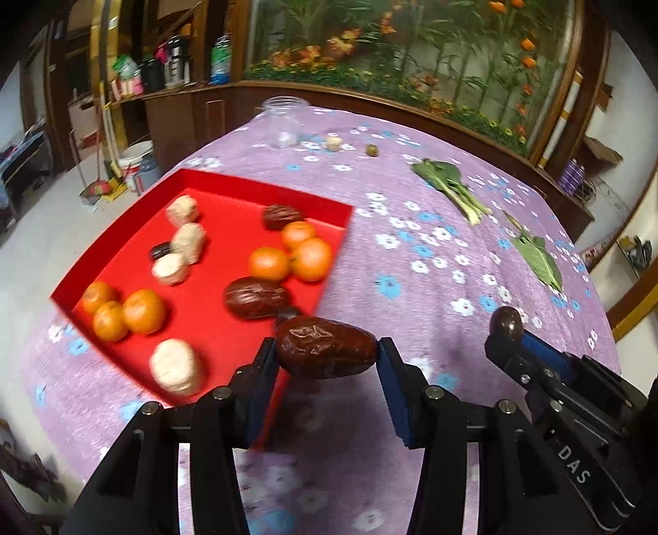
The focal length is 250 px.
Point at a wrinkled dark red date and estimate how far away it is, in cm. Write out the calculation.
Location: (277, 216)
Edge pixels: (262, 217), (303, 217)
Span in pixels = 303 - 262 = 41 px
Real span ≈ 4.2 cm
Depth = focal length × real span / span in pixels = 250 × 4.2 / 41 = 25.6 cm
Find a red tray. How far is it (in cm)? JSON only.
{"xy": [231, 203], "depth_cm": 28.1}
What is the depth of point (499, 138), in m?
1.030
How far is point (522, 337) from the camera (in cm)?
12.5
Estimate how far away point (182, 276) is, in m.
0.198
